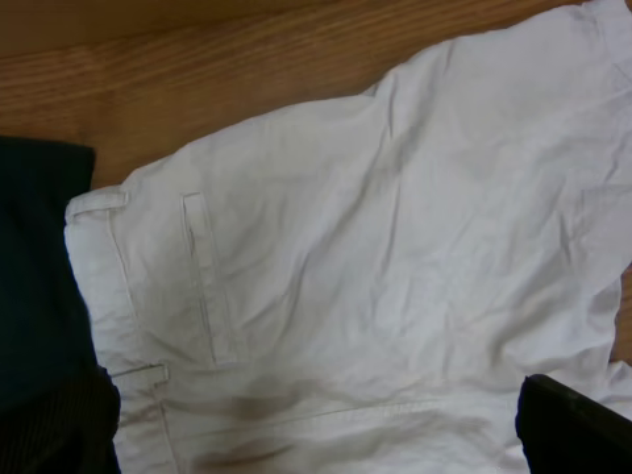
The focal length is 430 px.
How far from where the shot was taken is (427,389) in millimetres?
355

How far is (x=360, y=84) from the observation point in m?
0.379

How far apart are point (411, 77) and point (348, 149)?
8.8 cm

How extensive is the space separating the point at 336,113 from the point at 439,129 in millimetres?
92

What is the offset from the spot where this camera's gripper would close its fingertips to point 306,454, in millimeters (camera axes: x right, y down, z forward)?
(-7, 143, 250)

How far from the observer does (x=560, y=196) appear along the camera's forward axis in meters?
0.379

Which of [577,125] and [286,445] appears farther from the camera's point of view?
[577,125]

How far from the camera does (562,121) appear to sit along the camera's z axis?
38.6 centimetres

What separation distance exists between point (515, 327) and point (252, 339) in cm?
22.5

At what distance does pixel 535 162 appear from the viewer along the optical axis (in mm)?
381

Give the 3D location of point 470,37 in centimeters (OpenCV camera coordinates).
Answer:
(14.1, -18.2, 38.8)

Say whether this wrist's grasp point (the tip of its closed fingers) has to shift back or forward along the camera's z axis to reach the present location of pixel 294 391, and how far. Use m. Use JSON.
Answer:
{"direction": "forward", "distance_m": 0.252}

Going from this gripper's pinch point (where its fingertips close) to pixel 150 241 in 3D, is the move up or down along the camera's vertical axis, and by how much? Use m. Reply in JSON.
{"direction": "up", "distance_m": 0.030}

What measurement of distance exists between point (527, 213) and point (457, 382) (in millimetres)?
159

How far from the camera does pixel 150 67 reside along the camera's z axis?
1.217 feet

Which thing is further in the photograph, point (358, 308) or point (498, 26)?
point (498, 26)

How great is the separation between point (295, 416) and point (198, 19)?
0.346 meters

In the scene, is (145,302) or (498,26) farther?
(498,26)

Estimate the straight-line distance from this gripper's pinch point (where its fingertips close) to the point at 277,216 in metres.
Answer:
0.267

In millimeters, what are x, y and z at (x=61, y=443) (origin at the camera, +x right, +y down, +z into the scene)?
(-46, 37, 76)

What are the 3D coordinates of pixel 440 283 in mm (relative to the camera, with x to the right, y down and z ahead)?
(107, 40, 366)

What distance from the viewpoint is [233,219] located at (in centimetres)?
35.5

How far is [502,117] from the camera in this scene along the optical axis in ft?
1.257

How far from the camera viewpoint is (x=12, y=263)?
335 millimetres

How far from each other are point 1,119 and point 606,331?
0.547 metres
